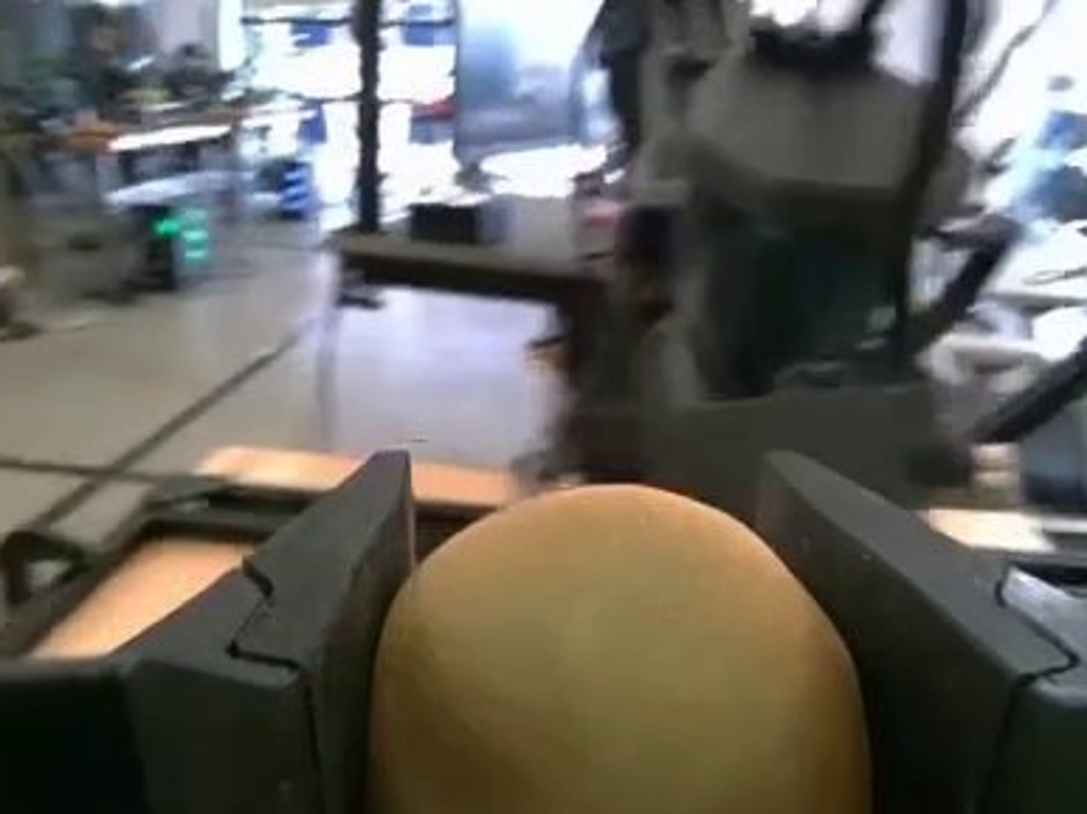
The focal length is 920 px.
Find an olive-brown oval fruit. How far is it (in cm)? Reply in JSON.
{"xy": [612, 660], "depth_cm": 6.8}
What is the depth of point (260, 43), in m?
5.462
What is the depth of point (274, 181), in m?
5.739
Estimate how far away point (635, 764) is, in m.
0.065
